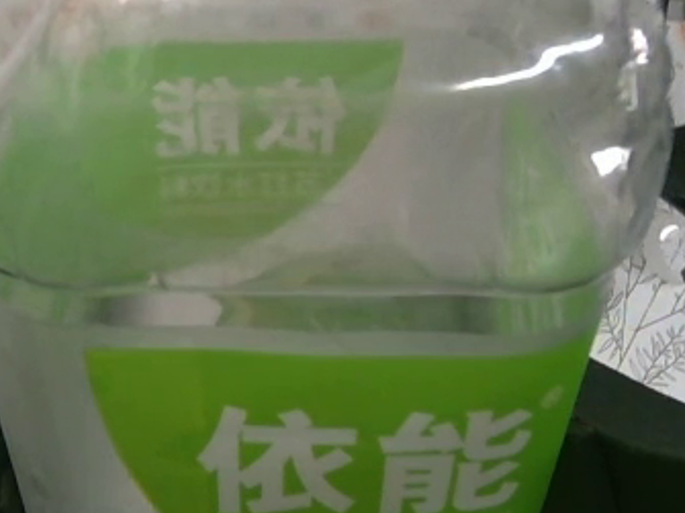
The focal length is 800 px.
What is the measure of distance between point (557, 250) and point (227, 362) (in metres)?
0.03

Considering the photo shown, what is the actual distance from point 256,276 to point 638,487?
1.31 inches

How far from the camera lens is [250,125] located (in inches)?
2.48

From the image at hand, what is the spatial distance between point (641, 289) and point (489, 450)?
31.3 centimetres

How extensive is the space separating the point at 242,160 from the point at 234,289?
10mm

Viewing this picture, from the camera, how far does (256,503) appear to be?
0.243ft

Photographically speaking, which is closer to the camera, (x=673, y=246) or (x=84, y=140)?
(x=84, y=140)

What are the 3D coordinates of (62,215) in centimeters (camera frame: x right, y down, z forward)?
(-2.3, -0.3, 6.3)

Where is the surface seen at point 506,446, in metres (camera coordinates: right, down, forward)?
(0.014, 0.016, 0.073)

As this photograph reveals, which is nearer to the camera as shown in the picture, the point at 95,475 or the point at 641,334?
the point at 95,475

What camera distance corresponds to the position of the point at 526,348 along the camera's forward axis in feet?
0.22

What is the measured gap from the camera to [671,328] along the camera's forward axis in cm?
36.3

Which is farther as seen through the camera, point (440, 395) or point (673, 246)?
point (673, 246)

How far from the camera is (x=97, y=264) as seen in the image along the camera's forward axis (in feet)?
0.21

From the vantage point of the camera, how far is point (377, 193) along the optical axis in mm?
65

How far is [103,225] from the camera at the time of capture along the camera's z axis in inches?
2.48

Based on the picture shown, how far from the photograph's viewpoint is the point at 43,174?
0.207 ft

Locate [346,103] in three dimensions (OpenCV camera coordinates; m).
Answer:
(0.000, -0.012, 0.064)

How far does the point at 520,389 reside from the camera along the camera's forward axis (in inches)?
2.75
